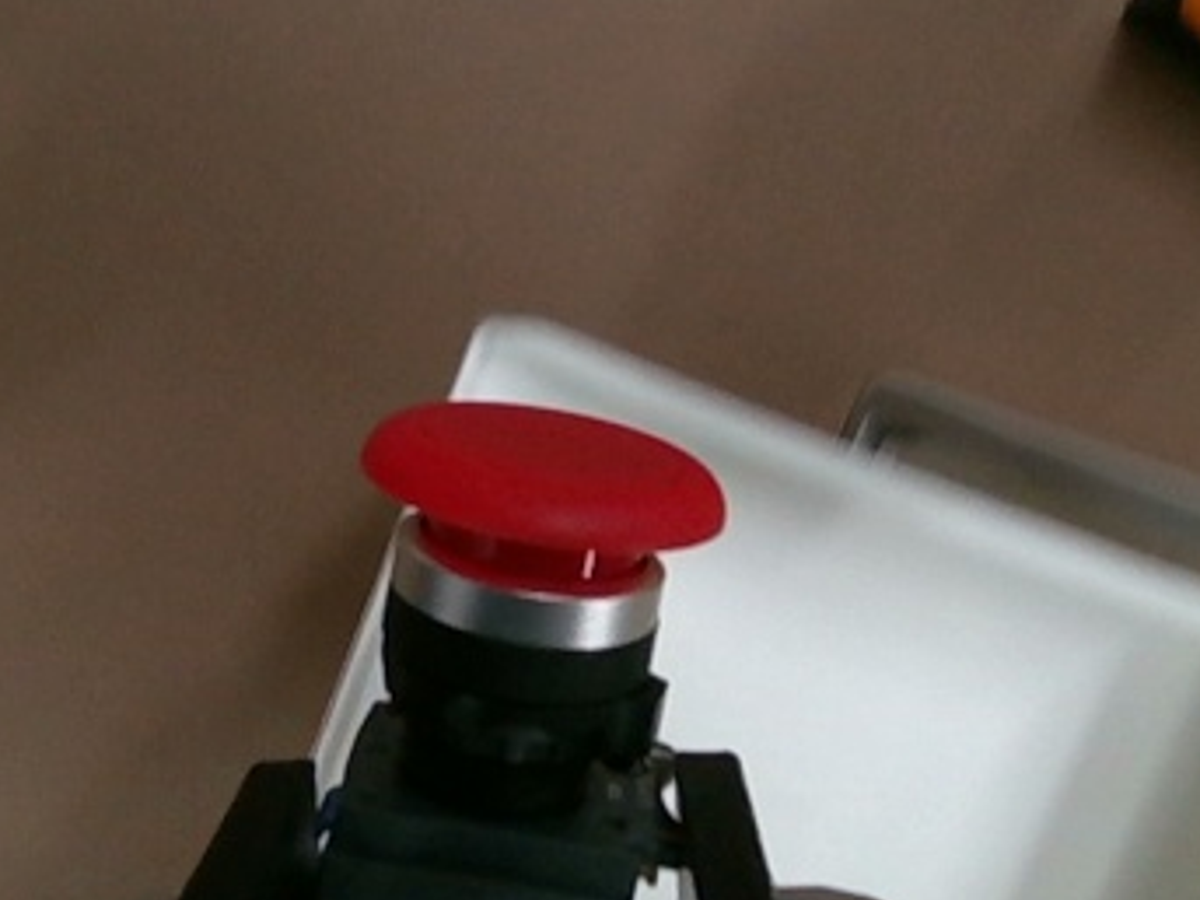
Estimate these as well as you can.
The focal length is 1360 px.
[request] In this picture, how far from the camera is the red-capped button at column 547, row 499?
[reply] 14 centimetres
